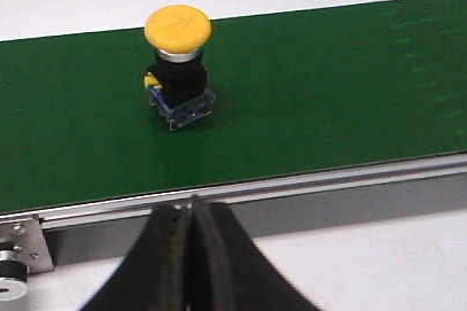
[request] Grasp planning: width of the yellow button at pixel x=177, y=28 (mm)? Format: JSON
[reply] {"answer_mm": 36}
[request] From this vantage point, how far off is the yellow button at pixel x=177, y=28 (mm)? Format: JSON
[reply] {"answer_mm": 311}
